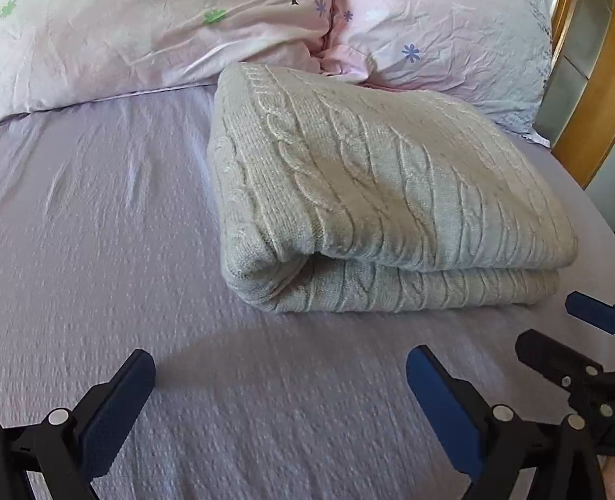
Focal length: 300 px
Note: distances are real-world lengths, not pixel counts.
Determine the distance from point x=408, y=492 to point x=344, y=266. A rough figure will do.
Roughly 107 millimetres.
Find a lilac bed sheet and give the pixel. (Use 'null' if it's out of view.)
x=60, y=264
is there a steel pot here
no
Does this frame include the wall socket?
no
